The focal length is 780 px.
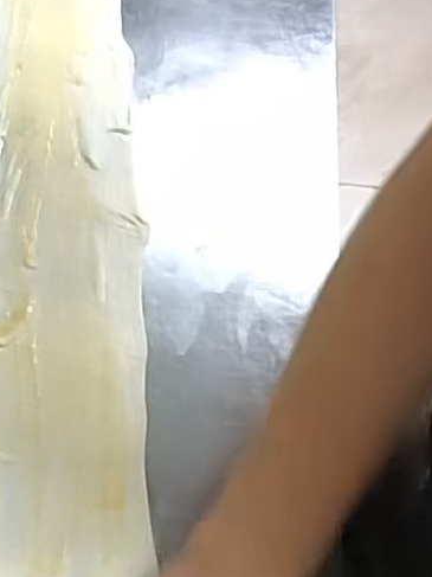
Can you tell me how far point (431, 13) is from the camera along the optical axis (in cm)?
172.1

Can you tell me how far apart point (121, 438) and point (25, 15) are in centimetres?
30.7

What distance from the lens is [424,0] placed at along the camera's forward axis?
172.6cm

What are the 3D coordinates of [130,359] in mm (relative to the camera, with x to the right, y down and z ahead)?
(-53, 43, 474)

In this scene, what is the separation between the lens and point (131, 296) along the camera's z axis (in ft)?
1.590

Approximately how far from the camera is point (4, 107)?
519 millimetres

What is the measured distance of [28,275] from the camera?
0.477 m

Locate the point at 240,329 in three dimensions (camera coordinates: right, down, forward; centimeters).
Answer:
(1.4, 2.5, 49.4)

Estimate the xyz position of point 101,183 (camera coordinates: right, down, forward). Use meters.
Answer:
(-0.077, -0.071, 0.510)

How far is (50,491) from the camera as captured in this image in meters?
0.440

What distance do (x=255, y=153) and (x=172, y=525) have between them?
10.29 inches

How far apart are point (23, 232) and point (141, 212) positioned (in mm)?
80

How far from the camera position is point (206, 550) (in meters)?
0.380

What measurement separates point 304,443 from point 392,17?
5.003ft

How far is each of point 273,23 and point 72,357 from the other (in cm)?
29.4

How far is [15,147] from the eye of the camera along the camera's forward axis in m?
0.511

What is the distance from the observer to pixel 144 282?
1.610 feet

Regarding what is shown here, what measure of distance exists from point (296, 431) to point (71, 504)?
0.148 m
